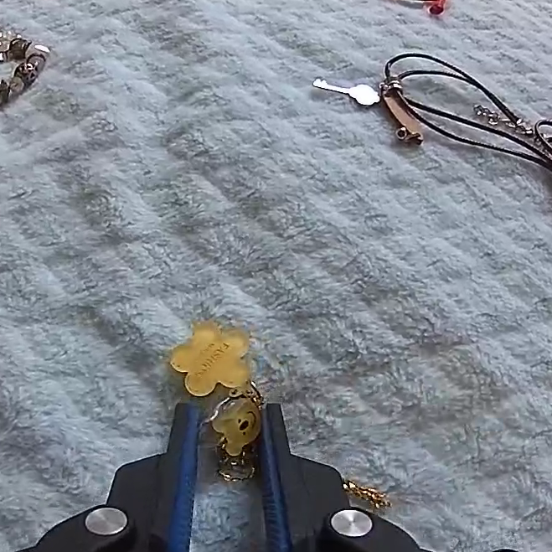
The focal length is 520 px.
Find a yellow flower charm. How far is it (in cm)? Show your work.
Position in the image: (210, 360)
Edges: (170, 360), (244, 357)
Size in the image = √((244 − 170)² + (360 − 357)²) = 74 px
Actual size ≈ 1.8 cm
Depth = focal length × actual size ÷ size in the image = 520 × 1.8 ÷ 74 = 12.6 cm
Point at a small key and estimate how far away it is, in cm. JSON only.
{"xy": [363, 95], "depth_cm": 17.6}
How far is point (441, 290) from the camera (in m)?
0.136
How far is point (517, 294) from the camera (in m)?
0.136
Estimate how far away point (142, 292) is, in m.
0.140
